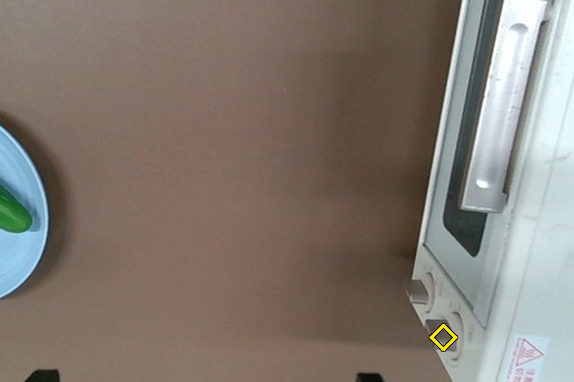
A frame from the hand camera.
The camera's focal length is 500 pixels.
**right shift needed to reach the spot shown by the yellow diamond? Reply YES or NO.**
YES

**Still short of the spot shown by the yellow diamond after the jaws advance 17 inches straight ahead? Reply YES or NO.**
NO

